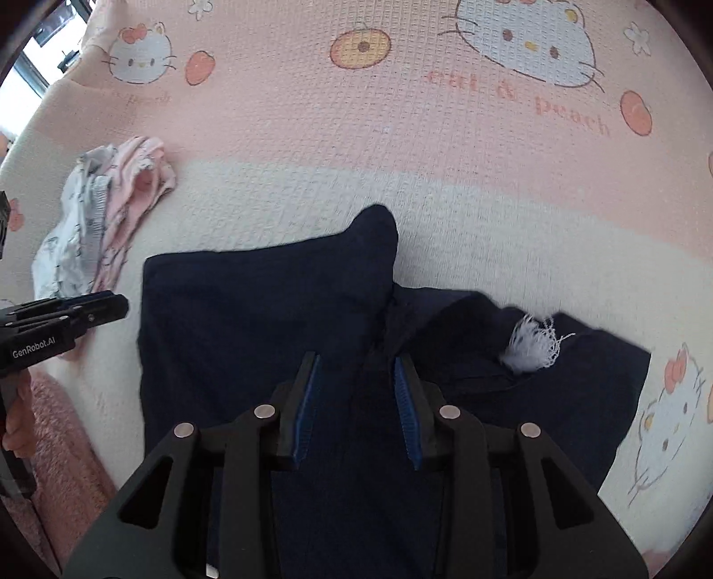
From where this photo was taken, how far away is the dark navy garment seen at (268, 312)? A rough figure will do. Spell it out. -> nineteen centimetres
